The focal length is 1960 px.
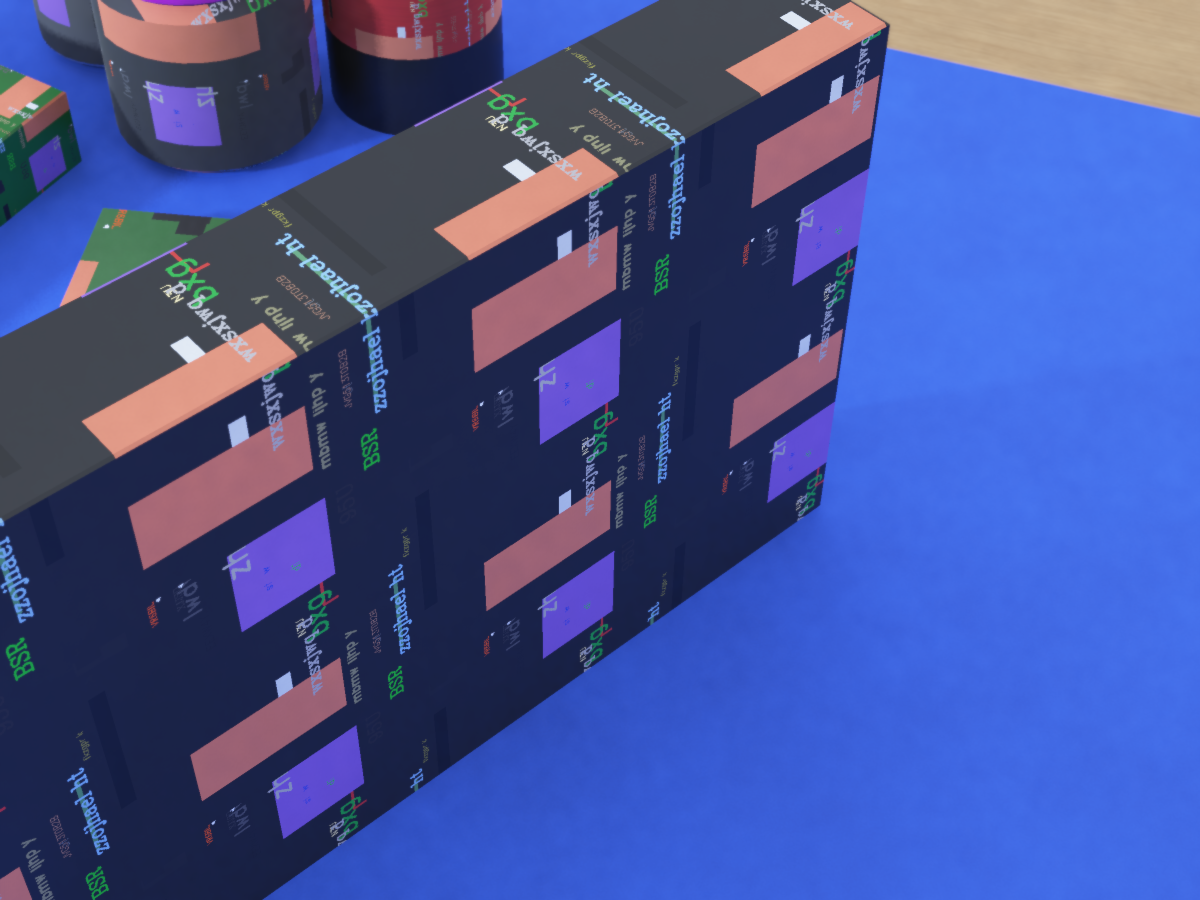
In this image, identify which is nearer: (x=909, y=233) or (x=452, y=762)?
(x=452, y=762)

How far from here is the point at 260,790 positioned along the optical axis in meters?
0.55

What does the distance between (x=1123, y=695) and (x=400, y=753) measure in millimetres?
239

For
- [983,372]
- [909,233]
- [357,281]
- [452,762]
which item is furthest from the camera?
[909,233]

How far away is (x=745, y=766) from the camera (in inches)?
24.59

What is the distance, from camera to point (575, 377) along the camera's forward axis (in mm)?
541

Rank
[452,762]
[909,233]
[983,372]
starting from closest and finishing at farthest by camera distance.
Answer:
[452,762] → [983,372] → [909,233]

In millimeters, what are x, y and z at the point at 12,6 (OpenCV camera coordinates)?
(-269, -203, 899)

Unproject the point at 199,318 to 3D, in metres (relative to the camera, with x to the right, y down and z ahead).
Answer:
(-0.095, -0.031, 0.463)

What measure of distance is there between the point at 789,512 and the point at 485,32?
0.867ft

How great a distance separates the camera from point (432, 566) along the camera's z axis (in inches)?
21.54

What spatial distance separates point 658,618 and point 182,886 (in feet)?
0.61

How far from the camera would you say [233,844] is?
56.0 centimetres

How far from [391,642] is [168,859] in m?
0.09

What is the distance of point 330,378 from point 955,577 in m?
0.29

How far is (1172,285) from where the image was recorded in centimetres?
78.0

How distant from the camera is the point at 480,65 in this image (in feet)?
2.72

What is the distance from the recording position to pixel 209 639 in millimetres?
496

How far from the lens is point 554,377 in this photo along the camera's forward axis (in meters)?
0.53

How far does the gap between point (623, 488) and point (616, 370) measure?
54mm

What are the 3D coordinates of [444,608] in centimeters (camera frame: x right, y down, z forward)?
(-4.5, 4.6, 56.4)

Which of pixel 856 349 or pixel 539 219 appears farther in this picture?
pixel 856 349

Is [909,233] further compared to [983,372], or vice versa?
[909,233]
